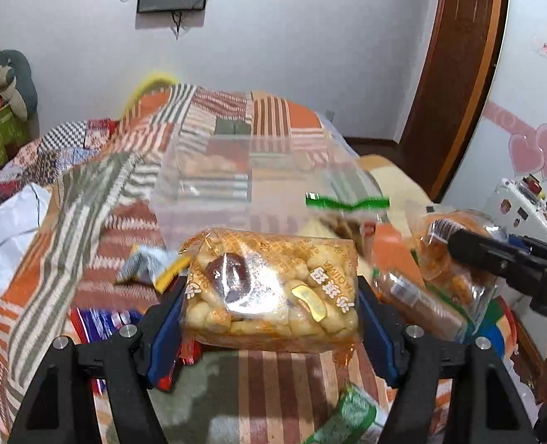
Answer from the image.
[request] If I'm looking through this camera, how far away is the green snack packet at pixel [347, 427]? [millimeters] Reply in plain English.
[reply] The green snack packet at pixel [347, 427] sits about 130 mm away.
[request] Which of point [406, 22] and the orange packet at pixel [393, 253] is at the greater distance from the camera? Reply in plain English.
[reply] That would be point [406, 22].
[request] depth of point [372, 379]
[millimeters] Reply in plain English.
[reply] Roughly 178 mm from the viewpoint.
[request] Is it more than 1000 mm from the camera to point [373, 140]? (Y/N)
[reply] Y
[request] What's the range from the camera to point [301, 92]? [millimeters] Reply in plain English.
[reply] About 1671 mm from the camera.
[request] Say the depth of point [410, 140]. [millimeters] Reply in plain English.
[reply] 2052 mm.
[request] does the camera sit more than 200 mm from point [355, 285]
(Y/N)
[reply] N
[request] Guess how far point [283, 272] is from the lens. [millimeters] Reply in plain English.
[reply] Roughly 102 mm.
